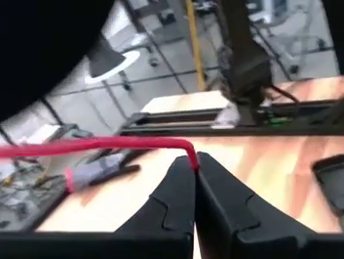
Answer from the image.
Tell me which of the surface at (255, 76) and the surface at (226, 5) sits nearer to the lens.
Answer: The surface at (226, 5)
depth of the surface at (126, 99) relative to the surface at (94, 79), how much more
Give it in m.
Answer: 1.50 metres
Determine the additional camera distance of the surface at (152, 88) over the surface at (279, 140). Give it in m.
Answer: 2.92 metres
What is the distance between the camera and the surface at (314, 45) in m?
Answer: 2.52 metres
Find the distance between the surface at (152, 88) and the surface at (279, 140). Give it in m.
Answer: 2.98 metres
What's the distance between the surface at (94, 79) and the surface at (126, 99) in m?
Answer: 1.50 metres
